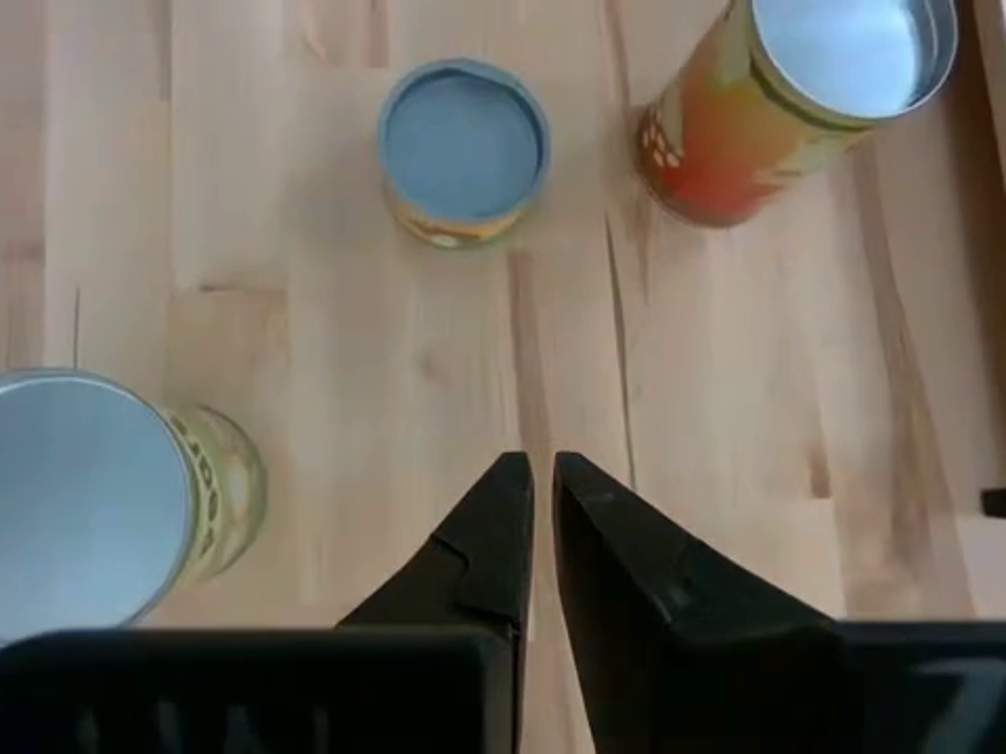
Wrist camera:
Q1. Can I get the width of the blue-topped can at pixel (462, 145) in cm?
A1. 6.4cm

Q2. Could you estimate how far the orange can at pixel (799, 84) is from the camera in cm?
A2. 19.9cm

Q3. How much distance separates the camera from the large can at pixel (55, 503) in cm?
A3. 16.1cm

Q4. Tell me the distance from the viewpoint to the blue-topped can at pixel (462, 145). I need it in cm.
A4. 25.8cm

